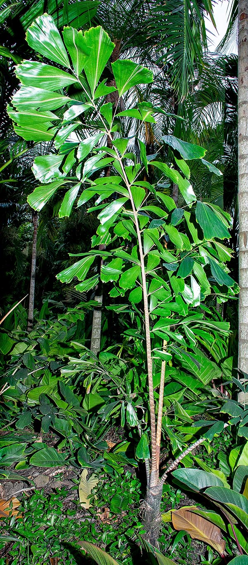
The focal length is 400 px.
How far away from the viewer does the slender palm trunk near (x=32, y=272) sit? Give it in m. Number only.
4.87
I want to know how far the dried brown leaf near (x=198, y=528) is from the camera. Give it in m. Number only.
1.79
